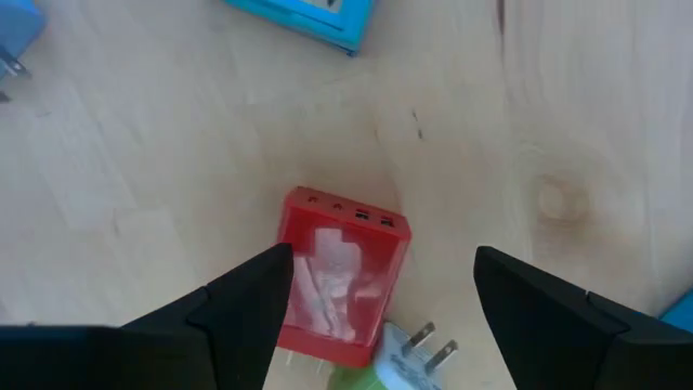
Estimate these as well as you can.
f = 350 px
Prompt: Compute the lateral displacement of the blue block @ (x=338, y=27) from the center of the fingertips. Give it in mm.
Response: 13 mm to the left, more or less.

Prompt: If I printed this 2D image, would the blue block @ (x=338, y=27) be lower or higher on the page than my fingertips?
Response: The blue block @ (x=338, y=27) is higher in the 2D image.

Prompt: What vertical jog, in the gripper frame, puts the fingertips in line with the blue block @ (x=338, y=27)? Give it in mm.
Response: Move 67 mm up.

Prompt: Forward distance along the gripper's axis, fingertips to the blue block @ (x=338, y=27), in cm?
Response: 1.1 cm or so.

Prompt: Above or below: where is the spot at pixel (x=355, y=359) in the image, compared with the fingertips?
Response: In the image, the spot at pixel (x=355, y=359) is below the fingertips.

